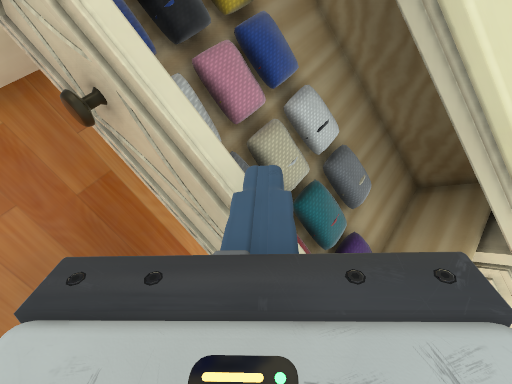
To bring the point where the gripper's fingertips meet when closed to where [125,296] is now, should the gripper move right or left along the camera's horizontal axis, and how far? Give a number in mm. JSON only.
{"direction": "left", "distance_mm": 36}

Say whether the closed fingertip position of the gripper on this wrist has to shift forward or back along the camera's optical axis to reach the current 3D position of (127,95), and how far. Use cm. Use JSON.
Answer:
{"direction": "forward", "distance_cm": 4.1}

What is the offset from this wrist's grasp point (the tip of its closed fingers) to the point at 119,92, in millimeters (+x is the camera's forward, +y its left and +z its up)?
(43, 104, 66)

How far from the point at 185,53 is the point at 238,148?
0.493 feet

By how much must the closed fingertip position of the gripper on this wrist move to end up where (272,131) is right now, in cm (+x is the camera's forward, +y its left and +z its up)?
(25.0, -1.9, 8.2)

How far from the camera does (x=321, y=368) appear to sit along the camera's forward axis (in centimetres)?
5.0

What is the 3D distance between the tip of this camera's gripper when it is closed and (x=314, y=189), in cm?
30.5

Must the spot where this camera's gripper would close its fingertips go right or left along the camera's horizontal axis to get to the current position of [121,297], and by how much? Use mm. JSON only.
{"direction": "left", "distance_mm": 37}

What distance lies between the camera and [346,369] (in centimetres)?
5.0

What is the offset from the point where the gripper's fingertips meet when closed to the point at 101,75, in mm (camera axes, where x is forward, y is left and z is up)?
(60, 126, 85)

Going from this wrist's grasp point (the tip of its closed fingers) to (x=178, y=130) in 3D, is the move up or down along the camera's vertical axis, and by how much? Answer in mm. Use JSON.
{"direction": "up", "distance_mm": 35}

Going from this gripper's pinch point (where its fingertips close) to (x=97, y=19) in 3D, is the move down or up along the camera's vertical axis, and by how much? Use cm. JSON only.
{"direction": "up", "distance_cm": 9.7}

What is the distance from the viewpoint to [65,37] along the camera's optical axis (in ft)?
0.713

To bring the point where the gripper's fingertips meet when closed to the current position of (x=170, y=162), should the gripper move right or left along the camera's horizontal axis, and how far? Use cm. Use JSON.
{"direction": "left", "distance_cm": 8.2}

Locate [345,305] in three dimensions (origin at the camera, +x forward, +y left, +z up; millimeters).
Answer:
(62, -20, -25)

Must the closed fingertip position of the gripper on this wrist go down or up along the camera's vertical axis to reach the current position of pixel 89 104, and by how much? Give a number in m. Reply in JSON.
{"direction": "up", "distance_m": 0.070}

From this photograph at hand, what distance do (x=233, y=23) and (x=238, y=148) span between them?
0.197m

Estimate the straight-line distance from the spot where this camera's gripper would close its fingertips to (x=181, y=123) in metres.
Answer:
0.075

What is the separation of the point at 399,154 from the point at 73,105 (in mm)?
636

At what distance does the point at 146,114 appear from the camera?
21.0cm
